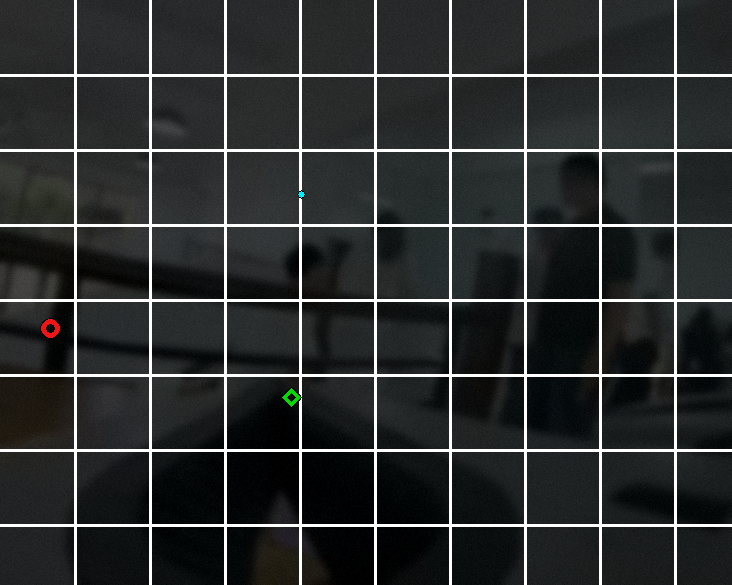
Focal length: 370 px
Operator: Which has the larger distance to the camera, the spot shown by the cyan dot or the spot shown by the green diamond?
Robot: spot shown by the cyan dot
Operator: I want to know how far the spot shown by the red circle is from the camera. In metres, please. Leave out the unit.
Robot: 0.72
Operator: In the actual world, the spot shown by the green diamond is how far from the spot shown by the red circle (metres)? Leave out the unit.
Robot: 0.95
